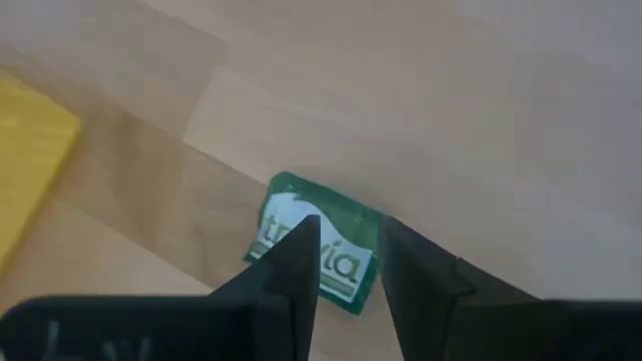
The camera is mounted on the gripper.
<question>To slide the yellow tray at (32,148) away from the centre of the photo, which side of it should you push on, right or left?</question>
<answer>right</answer>
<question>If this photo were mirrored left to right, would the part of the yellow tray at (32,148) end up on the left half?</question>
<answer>no</answer>
